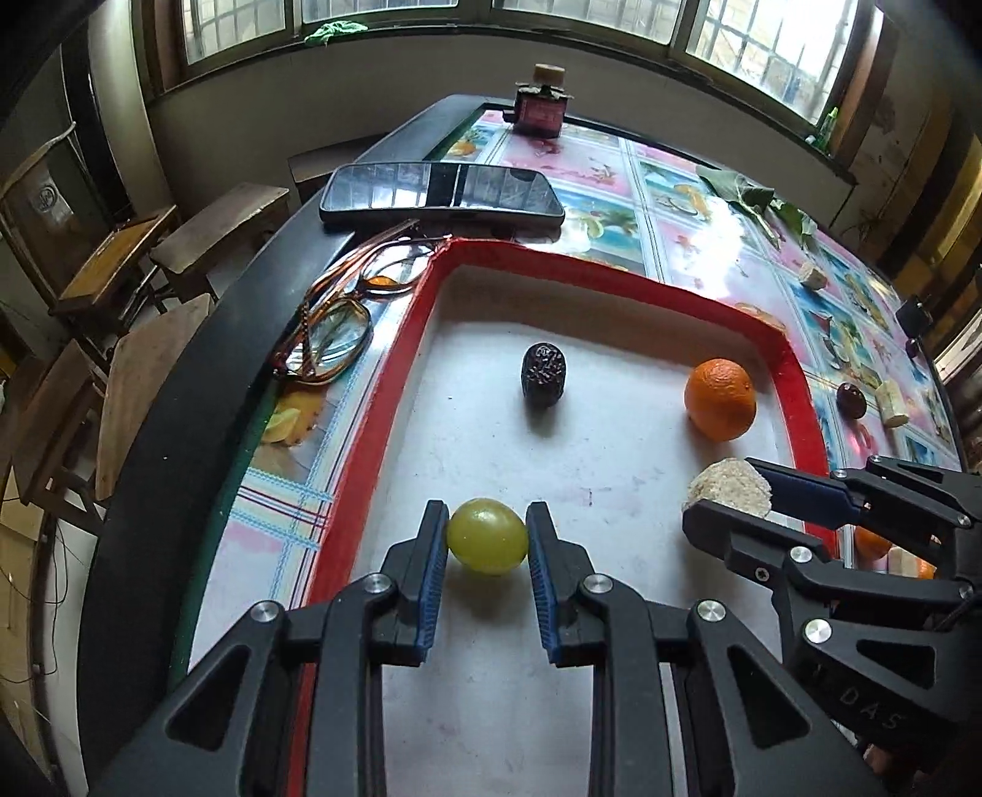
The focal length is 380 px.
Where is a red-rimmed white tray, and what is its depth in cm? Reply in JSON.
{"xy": [485, 718], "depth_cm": 9.7}
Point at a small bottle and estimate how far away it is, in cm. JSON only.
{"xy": [540, 100], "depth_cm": 29.8}
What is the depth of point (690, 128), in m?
0.764
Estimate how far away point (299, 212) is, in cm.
21.7
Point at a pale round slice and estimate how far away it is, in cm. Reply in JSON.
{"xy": [731, 482], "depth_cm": 11.9}
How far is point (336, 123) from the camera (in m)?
0.877
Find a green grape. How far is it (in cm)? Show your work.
Pixel: (485, 535)
Edges: (471, 569), (504, 504)
Size in pixels = √((504 - 471)² + (569 - 504)²) = 73 px
Real size ≈ 2.2 cm
Depth = focal length × real size / size in pixels = 380 × 2.2 / 73 = 11.5 cm
